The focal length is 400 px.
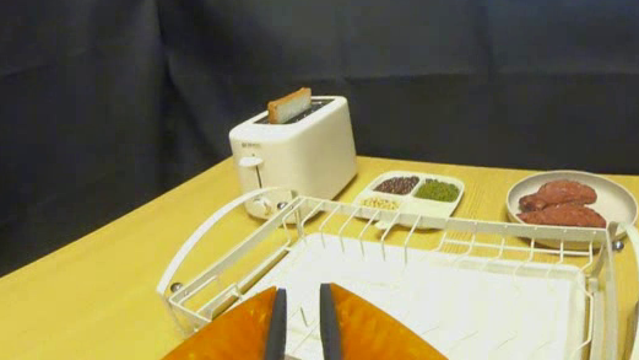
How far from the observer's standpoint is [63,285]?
0.482m

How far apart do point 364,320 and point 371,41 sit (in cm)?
75.0

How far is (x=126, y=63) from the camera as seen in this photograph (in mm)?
963

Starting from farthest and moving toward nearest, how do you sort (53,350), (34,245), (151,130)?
(151,130) → (34,245) → (53,350)

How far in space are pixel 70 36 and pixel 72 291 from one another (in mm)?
753

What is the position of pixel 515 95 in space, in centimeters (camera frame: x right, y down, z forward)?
(36.6, -16.9, 66.8)

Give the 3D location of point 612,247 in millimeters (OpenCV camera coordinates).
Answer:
(294, 90, 323)

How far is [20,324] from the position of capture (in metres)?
0.389

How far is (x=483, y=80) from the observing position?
2.262 ft

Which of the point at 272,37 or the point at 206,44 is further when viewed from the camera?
the point at 206,44

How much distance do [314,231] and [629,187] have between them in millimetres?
541

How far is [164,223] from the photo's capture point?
647mm

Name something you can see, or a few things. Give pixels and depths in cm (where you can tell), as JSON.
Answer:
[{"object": "white wire dish rack", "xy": [521, 311]}, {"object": "white toaster", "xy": [294, 154], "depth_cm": 55.6}]

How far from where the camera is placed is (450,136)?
77.2cm

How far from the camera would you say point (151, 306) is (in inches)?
17.34

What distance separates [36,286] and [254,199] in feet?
1.245

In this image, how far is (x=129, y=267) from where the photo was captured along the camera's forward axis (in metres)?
0.528

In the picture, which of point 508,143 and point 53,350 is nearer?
point 53,350
